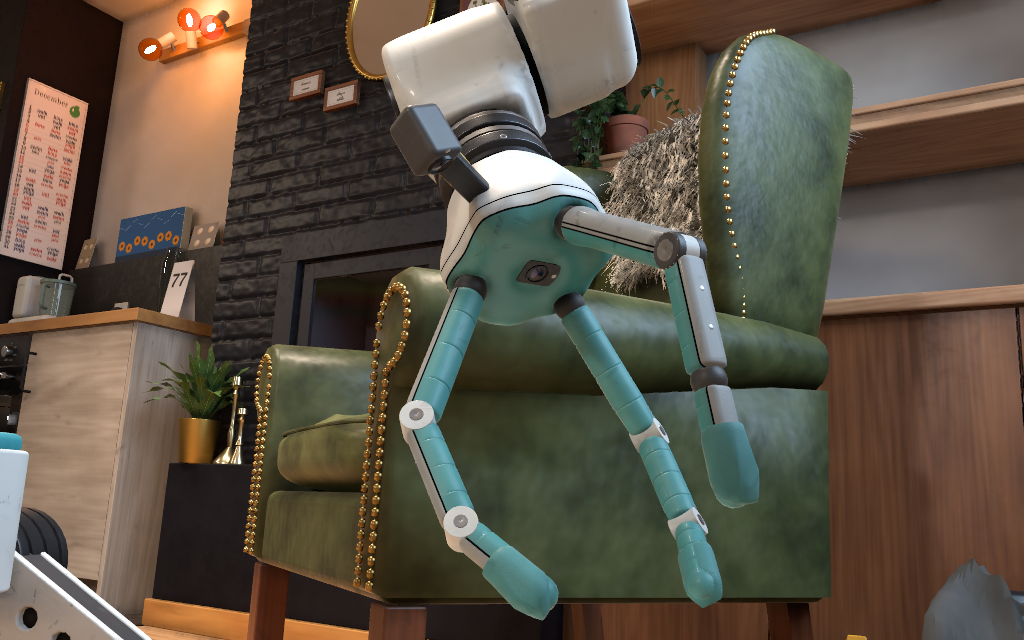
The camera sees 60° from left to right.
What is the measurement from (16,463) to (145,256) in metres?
3.04

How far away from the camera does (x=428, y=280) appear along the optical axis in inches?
38.89

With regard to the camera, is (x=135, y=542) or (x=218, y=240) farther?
(x=218, y=240)

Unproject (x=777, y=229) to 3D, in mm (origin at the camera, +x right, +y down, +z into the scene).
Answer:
(389, -133, 1308)

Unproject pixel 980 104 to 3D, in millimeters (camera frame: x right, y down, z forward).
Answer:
(896, -412, 1704)

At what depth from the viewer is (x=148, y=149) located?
12.140 ft

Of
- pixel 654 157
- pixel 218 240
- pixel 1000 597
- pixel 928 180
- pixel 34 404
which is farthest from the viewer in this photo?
pixel 218 240

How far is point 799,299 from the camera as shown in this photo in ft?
4.37

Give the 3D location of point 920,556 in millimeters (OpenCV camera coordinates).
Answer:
(727, 421, 1587)

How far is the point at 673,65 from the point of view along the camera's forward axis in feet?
7.73

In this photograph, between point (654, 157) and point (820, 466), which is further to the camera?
point (654, 157)

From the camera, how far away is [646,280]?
1.64 meters

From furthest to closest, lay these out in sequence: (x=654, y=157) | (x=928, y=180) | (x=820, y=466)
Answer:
(x=928, y=180), (x=654, y=157), (x=820, y=466)

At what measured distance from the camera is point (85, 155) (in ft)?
12.48

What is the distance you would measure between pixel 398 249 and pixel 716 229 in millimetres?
1279

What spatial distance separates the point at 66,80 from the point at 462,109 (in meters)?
3.89

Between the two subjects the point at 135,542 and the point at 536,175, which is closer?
the point at 536,175

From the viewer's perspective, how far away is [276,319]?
2558mm

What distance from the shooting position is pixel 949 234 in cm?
198.5

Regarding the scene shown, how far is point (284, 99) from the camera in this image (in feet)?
9.17

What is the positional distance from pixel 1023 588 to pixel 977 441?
252 mm

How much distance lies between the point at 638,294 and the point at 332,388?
592mm

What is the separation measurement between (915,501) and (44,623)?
1.44 meters
